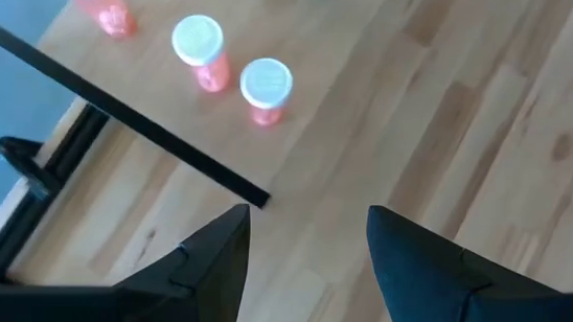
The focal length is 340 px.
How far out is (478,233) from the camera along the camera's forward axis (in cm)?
38.2

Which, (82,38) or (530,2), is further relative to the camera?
(530,2)

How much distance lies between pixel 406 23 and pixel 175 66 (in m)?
0.295

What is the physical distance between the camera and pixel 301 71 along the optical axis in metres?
0.241

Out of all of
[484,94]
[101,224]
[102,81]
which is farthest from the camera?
[484,94]

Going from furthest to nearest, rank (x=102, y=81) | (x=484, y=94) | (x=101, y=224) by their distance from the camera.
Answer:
1. (x=484, y=94)
2. (x=101, y=224)
3. (x=102, y=81)

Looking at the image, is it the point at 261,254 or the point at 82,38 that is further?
the point at 261,254

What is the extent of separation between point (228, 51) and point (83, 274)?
293 millimetres

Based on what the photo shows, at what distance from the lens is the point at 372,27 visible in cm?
40.3

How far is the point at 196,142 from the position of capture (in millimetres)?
233

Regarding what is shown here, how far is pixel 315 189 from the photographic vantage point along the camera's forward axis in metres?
0.380

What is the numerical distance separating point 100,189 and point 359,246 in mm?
292

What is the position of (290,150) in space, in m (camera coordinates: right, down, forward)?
(0.002, -0.008, 0.235)

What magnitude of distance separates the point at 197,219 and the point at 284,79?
0.240m

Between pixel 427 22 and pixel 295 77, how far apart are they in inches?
10.09

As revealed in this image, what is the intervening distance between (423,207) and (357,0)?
9.45 inches

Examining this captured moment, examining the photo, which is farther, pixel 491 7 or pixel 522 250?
pixel 491 7

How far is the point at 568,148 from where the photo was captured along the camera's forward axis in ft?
1.300

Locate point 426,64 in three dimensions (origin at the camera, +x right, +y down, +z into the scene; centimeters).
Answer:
(16.5, -11.5, 40.1)

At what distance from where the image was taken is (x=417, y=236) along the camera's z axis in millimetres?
81

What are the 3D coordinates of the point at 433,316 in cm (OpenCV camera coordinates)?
(3.0, 3.2, 7.0)

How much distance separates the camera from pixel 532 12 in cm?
41.4

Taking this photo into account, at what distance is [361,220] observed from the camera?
37.9cm
